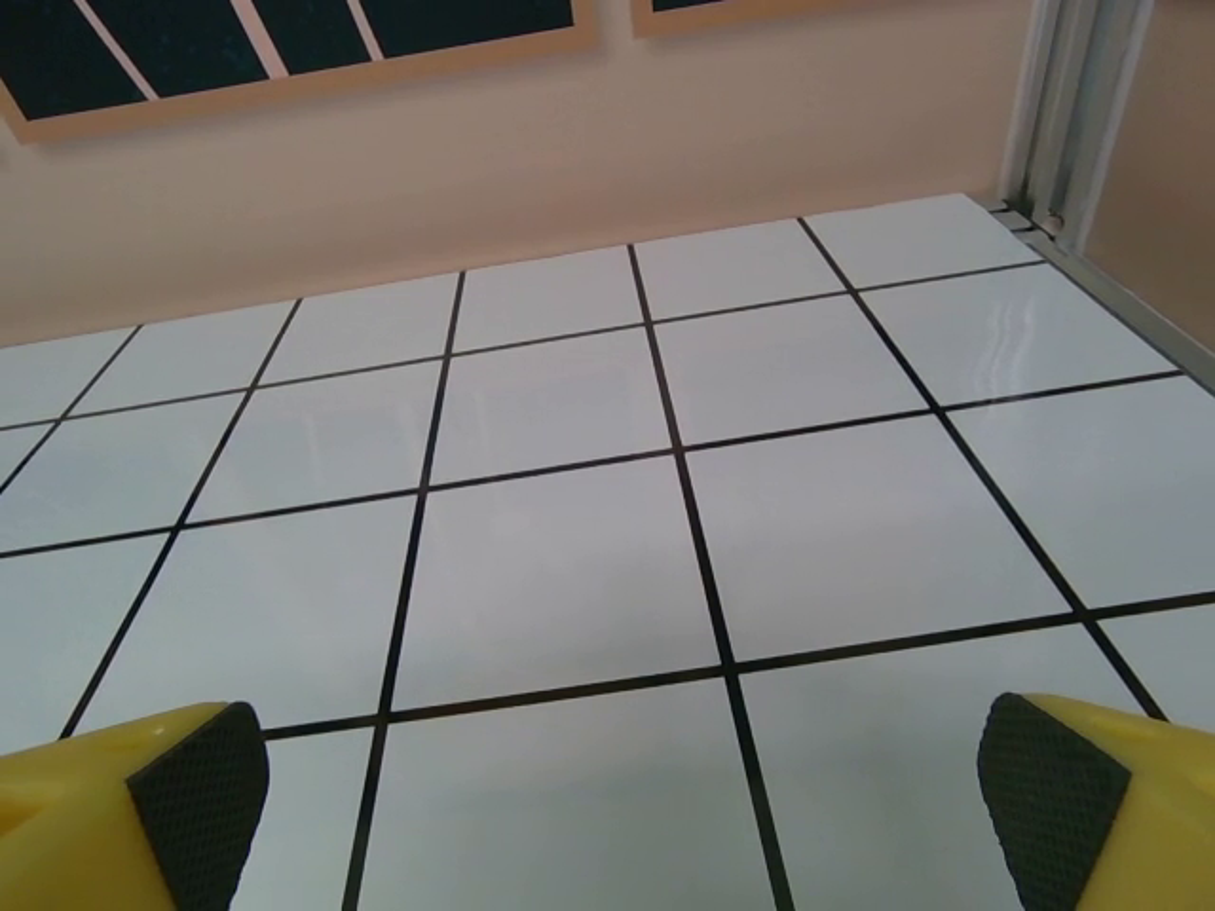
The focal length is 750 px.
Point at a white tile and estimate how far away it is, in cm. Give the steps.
Pixel: (604, 801)
Endpoints: (378, 796), (747, 796)
Apparent span = 747 - 378 = 369 px
Real span ≈ 9.6 cm
Depth = focal length × real span / apparent span = 750 × 9.6 / 369 = 19.5 cm
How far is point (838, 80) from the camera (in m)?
0.422
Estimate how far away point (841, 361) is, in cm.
32.2
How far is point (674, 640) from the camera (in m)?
0.223
